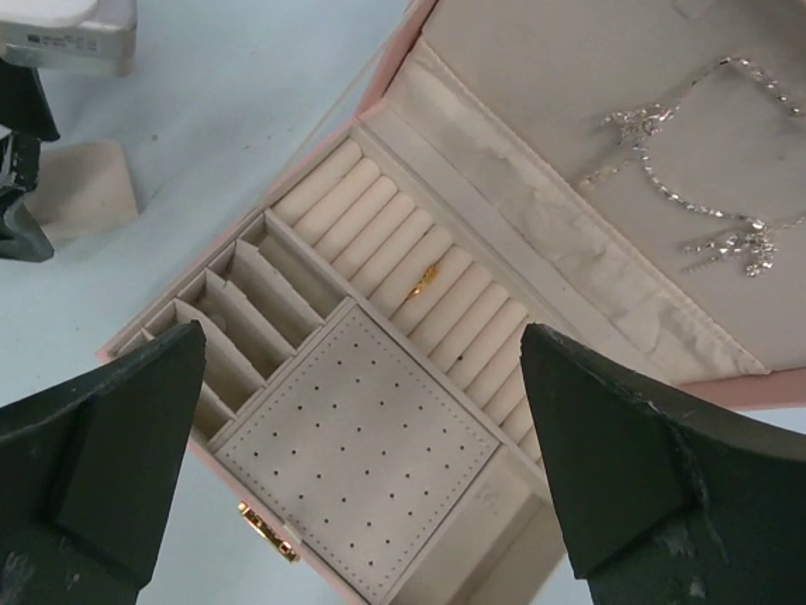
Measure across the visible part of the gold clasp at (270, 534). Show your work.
True span ~ 3.8 cm
Endpoints: (239, 503), (298, 562)
Span in the image = sqrt((298 - 239)**2 + (562 - 503)**2) = 83 px
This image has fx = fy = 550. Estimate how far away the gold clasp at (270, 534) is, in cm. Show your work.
Depth = focal length * true span / span in the image = 550 * 3.8 / 83 = 25.2 cm
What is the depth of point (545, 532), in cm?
28.0
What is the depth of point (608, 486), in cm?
9.6
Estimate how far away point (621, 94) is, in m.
0.203
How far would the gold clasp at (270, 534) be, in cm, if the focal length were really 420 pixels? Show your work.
Depth = focal length * true span / span in the image = 420 * 3.8 / 83 = 19.2 cm
